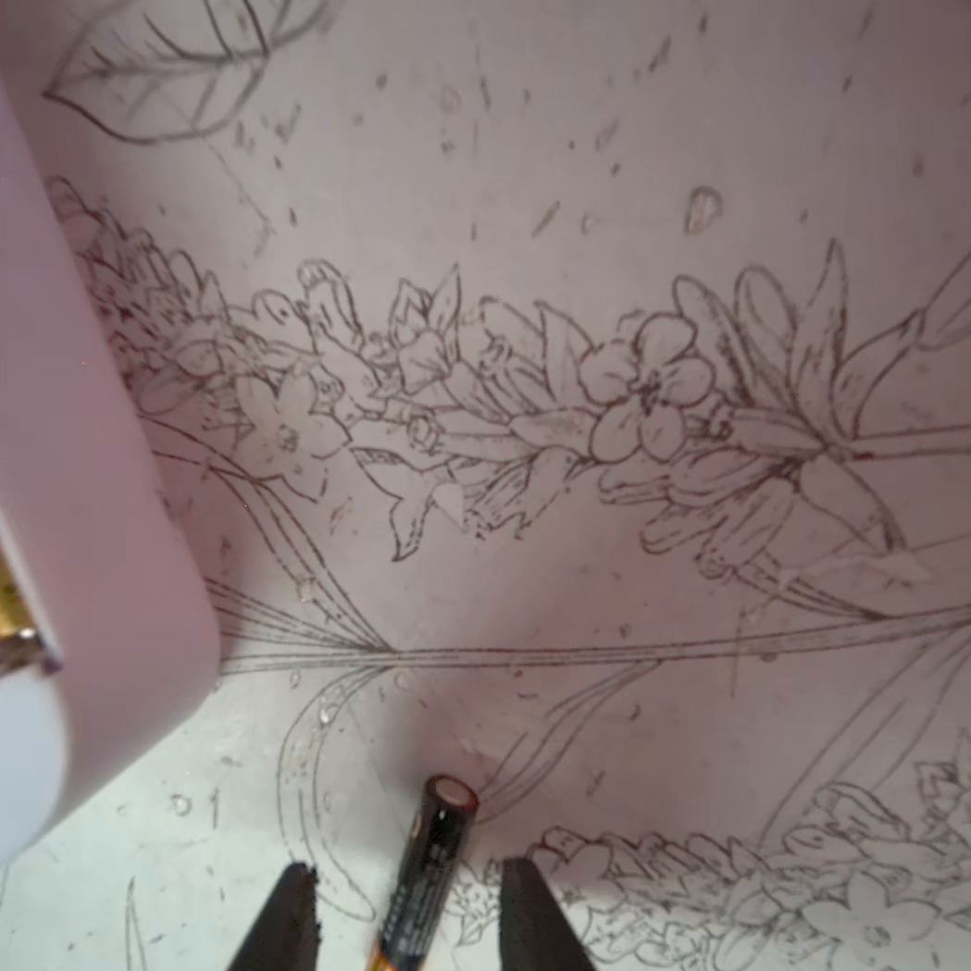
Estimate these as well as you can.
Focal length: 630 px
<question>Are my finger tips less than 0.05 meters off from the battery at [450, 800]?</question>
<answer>Yes.</answer>
